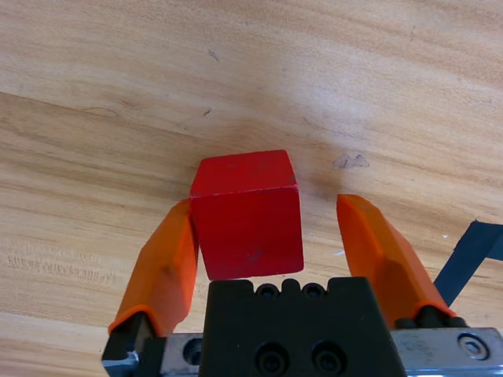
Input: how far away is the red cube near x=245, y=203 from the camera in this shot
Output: Maybe 11.1 centimetres.
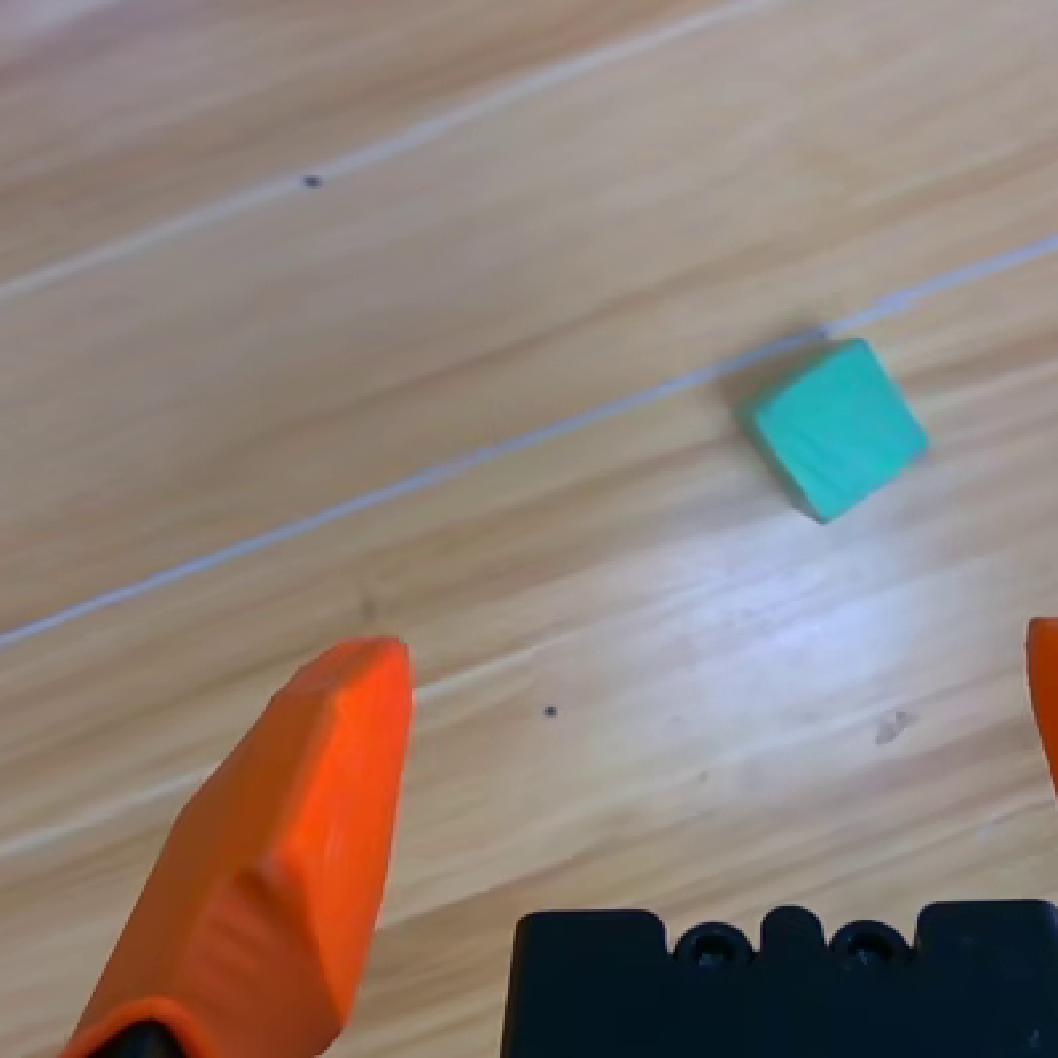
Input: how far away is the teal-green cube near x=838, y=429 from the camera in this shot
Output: Maybe 30.7 centimetres.
